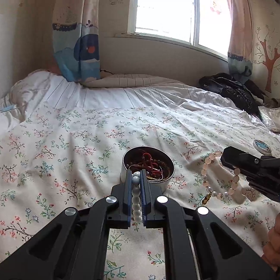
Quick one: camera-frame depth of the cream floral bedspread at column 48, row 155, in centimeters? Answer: 25.3
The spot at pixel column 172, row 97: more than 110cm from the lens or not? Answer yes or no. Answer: no
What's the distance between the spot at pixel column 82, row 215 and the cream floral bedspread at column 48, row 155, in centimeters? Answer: 25.2
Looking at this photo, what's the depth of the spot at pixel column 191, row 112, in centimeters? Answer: 58.2
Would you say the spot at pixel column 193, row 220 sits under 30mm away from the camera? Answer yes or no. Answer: no
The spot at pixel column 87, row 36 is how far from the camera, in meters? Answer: 0.661
